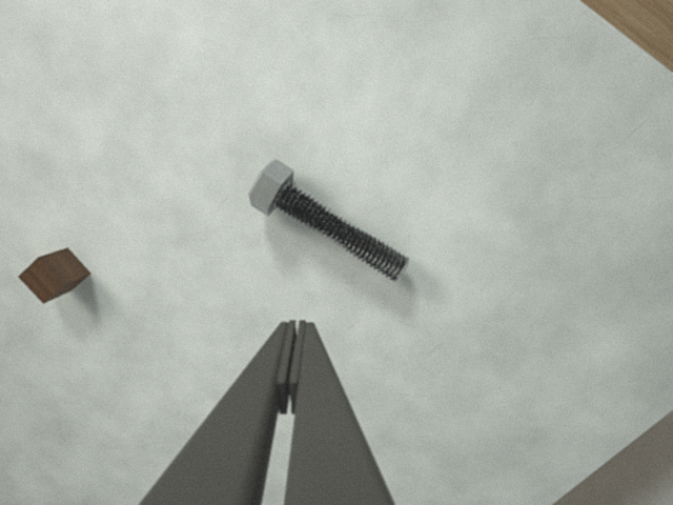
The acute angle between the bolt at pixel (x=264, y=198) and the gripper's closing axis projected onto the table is 31°.
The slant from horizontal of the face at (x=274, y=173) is 59°.
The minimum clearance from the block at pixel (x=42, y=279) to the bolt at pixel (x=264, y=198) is 15.5 cm.
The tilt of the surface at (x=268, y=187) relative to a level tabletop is 0°.
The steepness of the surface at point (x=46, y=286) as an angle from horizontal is 0°.
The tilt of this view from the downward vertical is 18°.
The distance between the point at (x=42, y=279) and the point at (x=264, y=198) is 18.5 cm.
